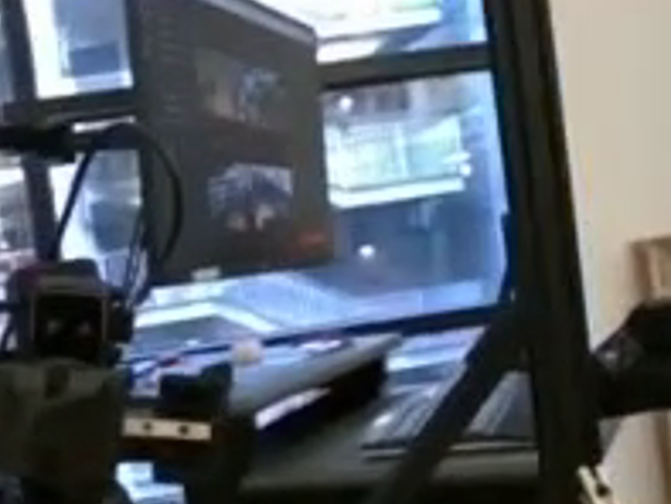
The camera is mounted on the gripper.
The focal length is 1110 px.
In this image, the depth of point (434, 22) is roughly 3633mm.
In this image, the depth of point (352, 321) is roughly 3533mm.
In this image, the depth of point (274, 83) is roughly 1550mm.
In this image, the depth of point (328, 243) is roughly 1728mm.
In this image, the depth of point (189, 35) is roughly 1313mm.
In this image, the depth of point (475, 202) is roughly 3628mm.
